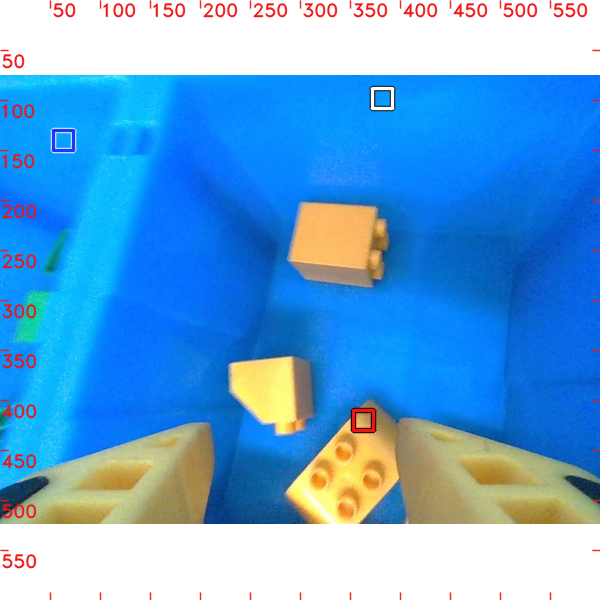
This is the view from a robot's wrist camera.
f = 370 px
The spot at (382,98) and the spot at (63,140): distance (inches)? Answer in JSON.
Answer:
{"value_in": 6.1}
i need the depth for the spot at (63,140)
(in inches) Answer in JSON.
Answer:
{"value_in": 6.9}
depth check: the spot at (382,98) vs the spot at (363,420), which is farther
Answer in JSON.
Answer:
{"value": "spot at (363,420)"}
